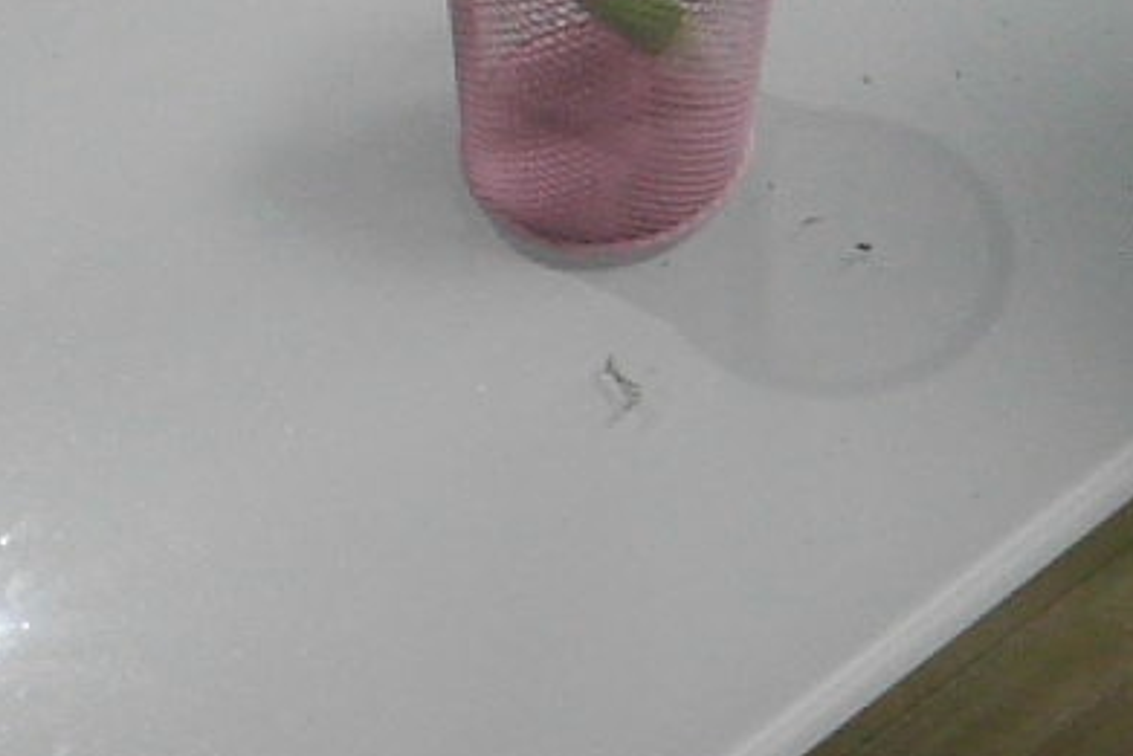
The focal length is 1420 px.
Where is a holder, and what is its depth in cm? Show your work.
Position in the image: (604, 91)
Endpoints: (459, 104), (754, 104)
Span in pixels = 754 - 459 = 295 px
Actual span ≈ 7.5 cm
Distance from the camera = focal length * actual span / span in pixels = 1420 * 7.5 / 295 = 36.1 cm
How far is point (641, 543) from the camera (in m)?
0.350
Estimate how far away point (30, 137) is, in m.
0.428
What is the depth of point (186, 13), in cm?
44.1
